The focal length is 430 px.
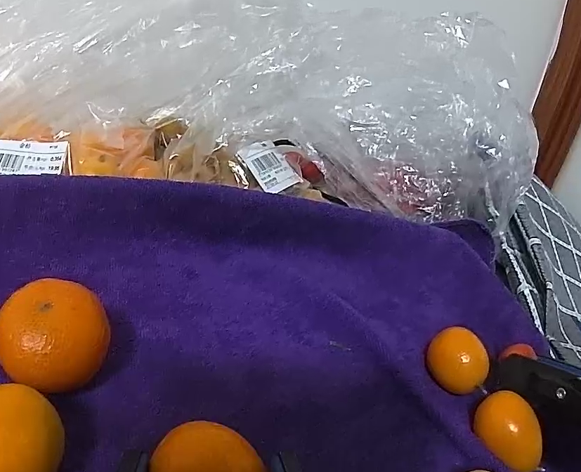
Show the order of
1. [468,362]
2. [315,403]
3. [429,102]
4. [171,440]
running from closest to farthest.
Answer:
[171,440], [315,403], [468,362], [429,102]

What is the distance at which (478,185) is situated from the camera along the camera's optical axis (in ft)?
1.09

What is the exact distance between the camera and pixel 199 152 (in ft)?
0.89

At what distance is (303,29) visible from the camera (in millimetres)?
319

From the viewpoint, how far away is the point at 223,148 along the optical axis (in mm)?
276

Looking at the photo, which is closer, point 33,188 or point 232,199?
point 33,188

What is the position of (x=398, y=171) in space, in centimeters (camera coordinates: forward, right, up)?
(33.4, 8.6, 5.3)

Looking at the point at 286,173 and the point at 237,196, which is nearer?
the point at 237,196

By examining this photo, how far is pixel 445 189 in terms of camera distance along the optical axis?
0.34 metres

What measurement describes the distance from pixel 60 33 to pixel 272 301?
0.23 m

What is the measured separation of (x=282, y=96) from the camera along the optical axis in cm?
30.9

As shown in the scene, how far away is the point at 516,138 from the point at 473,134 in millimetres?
40

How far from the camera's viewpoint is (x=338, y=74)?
0.33 m

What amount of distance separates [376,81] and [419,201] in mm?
100

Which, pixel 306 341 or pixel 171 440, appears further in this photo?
pixel 306 341

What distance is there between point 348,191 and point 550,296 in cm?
17.2

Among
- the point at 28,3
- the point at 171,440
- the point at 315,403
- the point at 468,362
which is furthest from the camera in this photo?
the point at 28,3

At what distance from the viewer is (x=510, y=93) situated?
29.9 cm

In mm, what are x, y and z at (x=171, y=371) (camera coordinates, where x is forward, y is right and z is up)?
(154, -45, -51)

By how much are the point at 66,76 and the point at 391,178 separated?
24.5 cm

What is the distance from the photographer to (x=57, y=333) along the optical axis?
119mm

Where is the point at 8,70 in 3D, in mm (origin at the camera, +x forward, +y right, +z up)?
(234, -177, 127)
